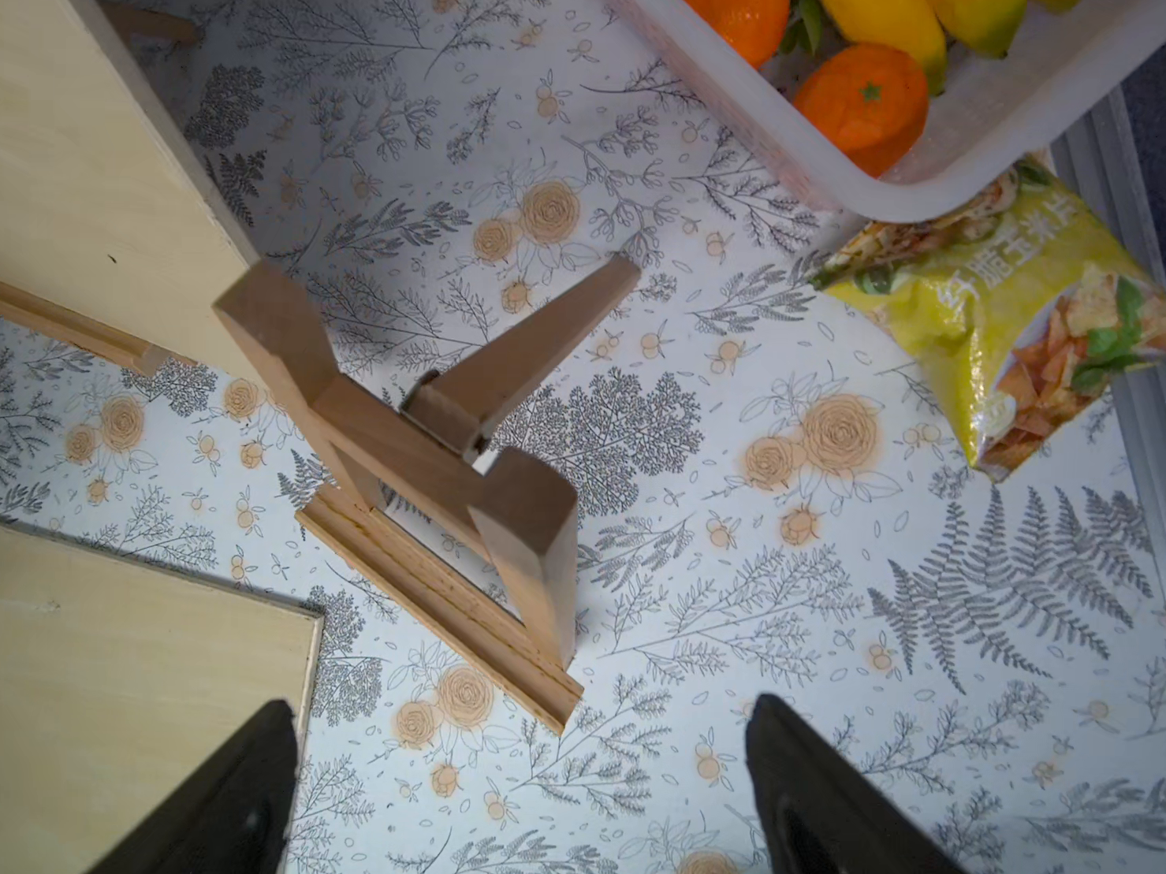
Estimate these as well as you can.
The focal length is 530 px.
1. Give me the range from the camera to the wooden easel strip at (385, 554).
30.9 cm
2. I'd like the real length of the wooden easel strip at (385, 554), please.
18.6 cm
